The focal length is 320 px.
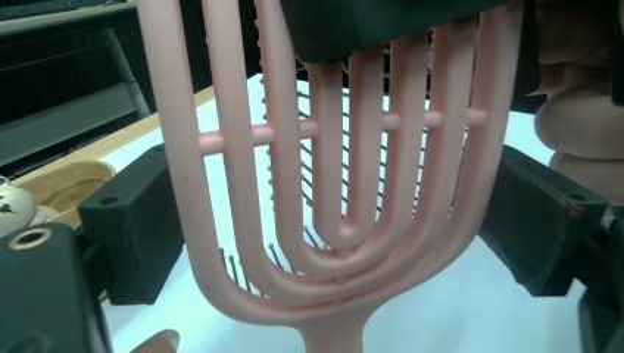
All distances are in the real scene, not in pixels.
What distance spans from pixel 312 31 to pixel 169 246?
0.200 feet

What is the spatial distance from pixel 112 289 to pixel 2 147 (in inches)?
70.84

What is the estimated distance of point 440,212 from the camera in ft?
0.251

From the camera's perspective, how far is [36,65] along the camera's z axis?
1365 mm

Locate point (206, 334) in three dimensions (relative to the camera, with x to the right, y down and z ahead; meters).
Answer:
(-0.068, 0.102, 0.205)

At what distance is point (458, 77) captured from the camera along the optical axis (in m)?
0.070

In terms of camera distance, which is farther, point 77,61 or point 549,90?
point 77,61

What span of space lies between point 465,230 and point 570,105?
69 millimetres

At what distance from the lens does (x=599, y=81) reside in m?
0.109

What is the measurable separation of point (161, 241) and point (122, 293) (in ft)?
0.043

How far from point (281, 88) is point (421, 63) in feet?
0.098

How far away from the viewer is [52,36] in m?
0.976

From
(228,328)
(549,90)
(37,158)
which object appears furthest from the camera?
(37,158)

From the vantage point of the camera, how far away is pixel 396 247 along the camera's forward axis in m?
0.087

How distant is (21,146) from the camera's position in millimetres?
1389

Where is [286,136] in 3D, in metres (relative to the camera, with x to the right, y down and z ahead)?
(-0.006, -0.009, 0.068)

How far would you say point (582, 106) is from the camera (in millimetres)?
105

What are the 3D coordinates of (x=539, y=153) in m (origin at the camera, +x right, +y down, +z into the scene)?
(0.239, -0.025, 0.335)

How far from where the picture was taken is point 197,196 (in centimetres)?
6.0

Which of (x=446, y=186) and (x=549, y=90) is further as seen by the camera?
(x=549, y=90)

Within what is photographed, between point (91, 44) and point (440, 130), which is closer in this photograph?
point (440, 130)

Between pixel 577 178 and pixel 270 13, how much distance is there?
0.389 feet

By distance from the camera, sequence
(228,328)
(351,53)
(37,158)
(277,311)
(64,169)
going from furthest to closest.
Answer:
(37,158)
(64,169)
(228,328)
(277,311)
(351,53)
